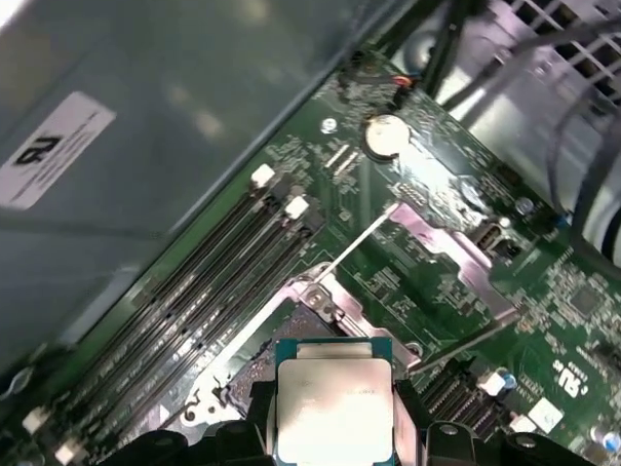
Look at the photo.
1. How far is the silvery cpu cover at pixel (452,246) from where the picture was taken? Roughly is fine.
around 19 centimeters
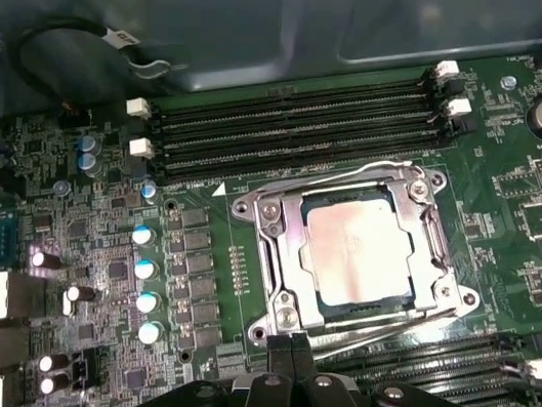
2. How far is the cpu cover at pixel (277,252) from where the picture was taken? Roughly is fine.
around 18 centimeters
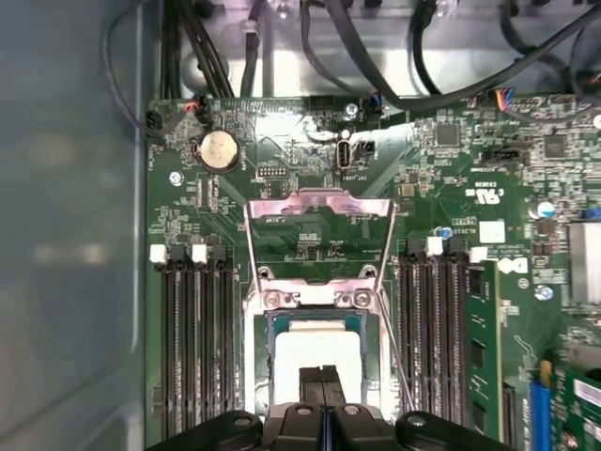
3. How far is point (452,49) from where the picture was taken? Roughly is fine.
around 22 centimeters
